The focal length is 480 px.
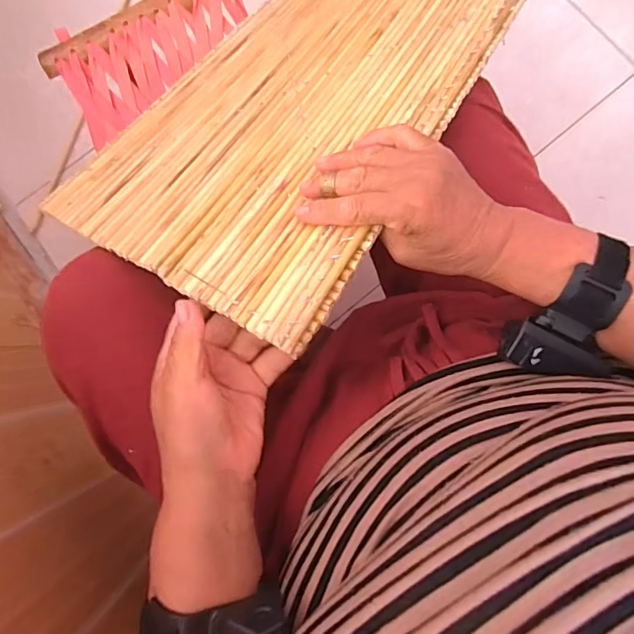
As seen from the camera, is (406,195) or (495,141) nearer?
(406,195)

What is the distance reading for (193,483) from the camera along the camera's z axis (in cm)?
29.5

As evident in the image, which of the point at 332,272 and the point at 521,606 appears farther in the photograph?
the point at 332,272

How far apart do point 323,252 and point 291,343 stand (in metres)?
0.07

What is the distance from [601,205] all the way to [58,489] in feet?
2.83

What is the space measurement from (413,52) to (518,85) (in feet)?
1.67

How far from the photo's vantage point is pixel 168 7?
1.819 feet

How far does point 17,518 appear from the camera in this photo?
1.457ft

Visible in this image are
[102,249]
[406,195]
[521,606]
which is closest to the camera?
[521,606]

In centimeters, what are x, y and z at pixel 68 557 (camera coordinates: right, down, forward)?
(-21.7, 20.7, 45.3)

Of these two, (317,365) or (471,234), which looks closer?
(471,234)

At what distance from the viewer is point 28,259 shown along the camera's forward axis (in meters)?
0.81

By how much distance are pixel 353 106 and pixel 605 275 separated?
23.4cm

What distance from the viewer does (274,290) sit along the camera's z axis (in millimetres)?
328

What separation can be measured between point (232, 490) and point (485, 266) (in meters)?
0.22

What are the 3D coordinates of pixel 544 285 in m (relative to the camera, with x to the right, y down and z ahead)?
(0.151, -0.022, 0.316)

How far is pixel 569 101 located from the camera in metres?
0.80

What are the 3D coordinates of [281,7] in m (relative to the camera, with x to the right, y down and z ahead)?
(-0.041, -0.367, 0.533)

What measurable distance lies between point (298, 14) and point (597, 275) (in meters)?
0.43

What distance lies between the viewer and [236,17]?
0.56 m

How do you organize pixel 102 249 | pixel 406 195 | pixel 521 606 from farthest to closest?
pixel 102 249, pixel 406 195, pixel 521 606

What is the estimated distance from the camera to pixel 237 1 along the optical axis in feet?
1.82

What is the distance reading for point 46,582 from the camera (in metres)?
0.42
